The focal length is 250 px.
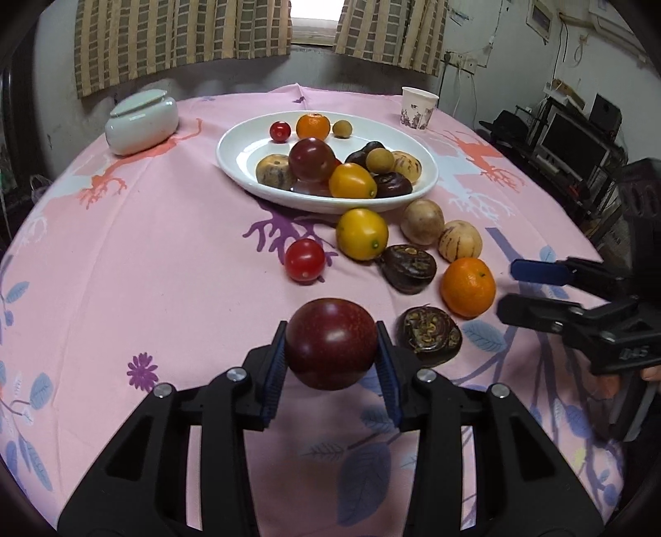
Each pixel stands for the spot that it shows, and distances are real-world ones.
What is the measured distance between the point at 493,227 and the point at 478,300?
0.152 m

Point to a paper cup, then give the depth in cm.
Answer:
(417, 108), 38.2 cm

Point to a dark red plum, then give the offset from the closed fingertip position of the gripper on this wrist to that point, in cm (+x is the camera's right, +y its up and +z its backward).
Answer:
(330, 343), offset (0.0, 0.5, 4.1)

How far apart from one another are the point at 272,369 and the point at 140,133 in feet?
1.310

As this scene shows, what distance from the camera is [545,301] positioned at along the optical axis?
0.322 ft

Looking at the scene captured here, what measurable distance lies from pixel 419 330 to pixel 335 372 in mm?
72

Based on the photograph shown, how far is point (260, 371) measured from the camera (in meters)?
0.082

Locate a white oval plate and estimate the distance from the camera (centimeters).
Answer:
[244, 142], 28.0 centimeters

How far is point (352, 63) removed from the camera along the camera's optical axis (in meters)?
0.821

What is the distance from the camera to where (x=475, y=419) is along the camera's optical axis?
6.2 cm

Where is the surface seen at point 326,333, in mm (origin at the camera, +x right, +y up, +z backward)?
(-1, -26, -91)

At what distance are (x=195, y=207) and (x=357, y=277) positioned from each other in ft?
0.535

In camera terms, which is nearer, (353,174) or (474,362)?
(474,362)

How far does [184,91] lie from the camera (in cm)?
72.1

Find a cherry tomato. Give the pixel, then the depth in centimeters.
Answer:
(304, 261), 16.4 centimeters

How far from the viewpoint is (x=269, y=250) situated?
19.2cm

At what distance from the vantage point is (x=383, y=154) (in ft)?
0.722

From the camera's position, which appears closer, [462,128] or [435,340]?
[435,340]

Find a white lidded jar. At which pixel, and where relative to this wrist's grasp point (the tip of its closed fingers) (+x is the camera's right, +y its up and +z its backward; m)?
(141, 122), offset (-0.283, 0.245, -0.128)

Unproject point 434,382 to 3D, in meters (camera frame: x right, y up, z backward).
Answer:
(0.035, -0.040, -0.072)

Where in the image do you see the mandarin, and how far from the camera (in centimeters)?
(467, 286), 15.7 centimeters

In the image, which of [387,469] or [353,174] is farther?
[353,174]

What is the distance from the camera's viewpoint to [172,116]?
1.007 ft
